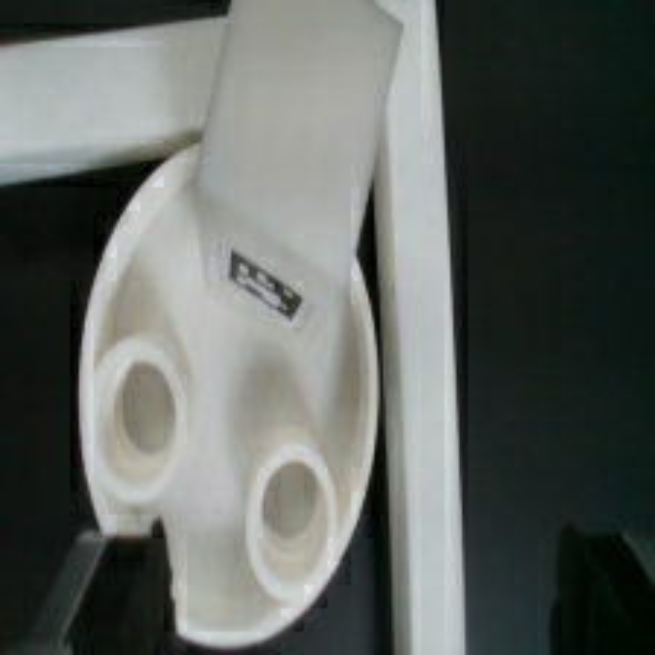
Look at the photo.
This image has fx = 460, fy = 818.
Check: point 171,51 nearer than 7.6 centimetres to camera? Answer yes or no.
no
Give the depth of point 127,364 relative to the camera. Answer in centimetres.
roughly 15.8 centimetres
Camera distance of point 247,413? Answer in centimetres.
roughly 17.8 centimetres
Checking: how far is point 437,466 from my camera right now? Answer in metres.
roughly 0.168 metres
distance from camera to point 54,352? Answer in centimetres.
roughly 17.8 centimetres
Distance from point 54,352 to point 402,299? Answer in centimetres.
roughly 13.3 centimetres
